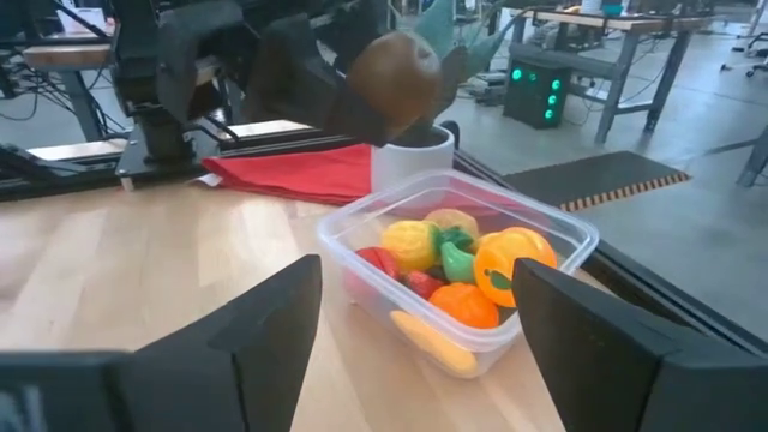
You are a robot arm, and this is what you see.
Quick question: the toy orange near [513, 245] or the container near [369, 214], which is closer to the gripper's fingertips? The toy orange
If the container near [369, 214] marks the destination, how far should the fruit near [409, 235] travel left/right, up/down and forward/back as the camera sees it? 1.4 inches to the left / 0.7 inches up / 0.2 inches forward
